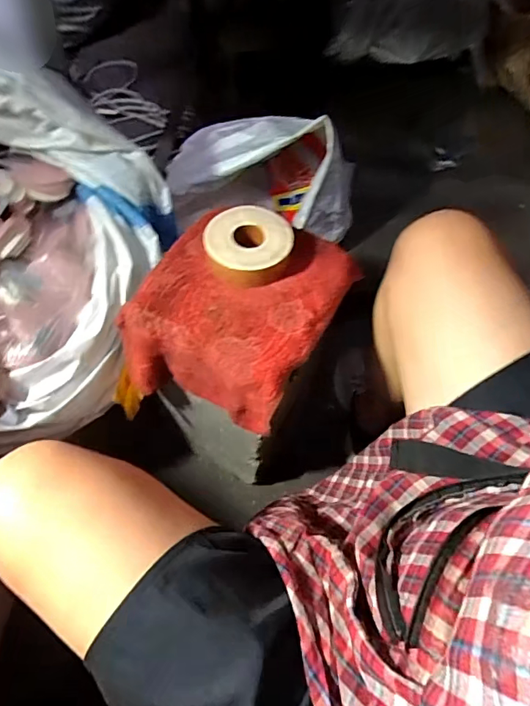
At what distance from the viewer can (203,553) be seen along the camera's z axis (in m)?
0.339

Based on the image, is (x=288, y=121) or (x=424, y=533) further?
(x=288, y=121)

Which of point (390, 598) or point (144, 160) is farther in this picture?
point (144, 160)

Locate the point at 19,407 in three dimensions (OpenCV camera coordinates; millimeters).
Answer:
(-294, 65, 550)

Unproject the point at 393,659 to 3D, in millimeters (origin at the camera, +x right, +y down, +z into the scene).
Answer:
(78, 188, 292)

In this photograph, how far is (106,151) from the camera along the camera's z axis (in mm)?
632

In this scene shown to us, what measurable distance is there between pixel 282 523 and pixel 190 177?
0.643m

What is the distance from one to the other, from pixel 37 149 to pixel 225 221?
0.287 metres

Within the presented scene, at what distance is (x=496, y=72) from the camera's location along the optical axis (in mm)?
1470

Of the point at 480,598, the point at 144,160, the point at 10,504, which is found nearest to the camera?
the point at 480,598

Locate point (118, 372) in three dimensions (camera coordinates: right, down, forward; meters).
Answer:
(-0.192, 0.025, 0.609)

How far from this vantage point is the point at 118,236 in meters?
0.646

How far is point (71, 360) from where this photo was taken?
0.554m

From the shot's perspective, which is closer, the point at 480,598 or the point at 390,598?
the point at 480,598

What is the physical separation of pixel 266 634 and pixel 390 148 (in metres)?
1.310

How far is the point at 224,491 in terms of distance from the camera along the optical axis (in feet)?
2.628

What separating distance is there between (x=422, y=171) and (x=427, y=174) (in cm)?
1.6

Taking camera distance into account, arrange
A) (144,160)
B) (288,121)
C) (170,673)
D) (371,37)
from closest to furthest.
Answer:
(170,673) → (144,160) → (288,121) → (371,37)

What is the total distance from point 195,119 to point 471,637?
4.993 feet

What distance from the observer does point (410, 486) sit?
16.17 inches

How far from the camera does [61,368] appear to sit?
557mm

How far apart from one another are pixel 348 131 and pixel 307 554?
145.7 cm

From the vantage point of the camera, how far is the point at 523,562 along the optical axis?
0.638 feet
